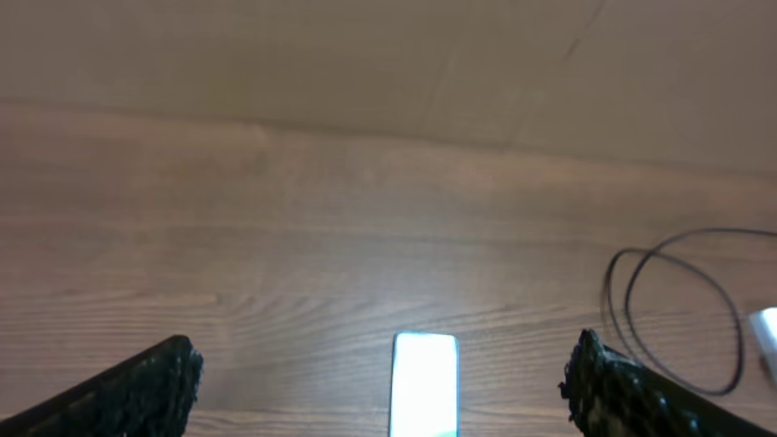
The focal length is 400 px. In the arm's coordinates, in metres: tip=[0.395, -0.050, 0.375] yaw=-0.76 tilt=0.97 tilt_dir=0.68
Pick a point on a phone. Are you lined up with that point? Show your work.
Phone: at (425, 374)
Where the gripper would land, going straight down: (322, 418)
Gap right in the picture ≈ 0.112 m
Gap up in the picture ≈ 0.047 m
Picture right, in the arm's axes = (cos(yaw), sin(yaw)) = (cos(-0.76), sin(-0.76)) = (0.725, -0.689)
Picture up, in the arm's axes = (-sin(yaw), cos(yaw)) = (0.689, 0.725)
Move = gap right × picture right + gap up × picture up = 0.112 × (0.725, -0.689) + 0.047 × (0.689, 0.725) = (0.114, -0.043) m
Target = tip + move = (0.395, -0.050) + (0.114, -0.043) = (0.509, -0.093) m
Distance to move = √(0.114² + (-0.043)²) = 0.122 m
Lined up (within 0.02 m)? 0.122 ≥ 0.02, so no
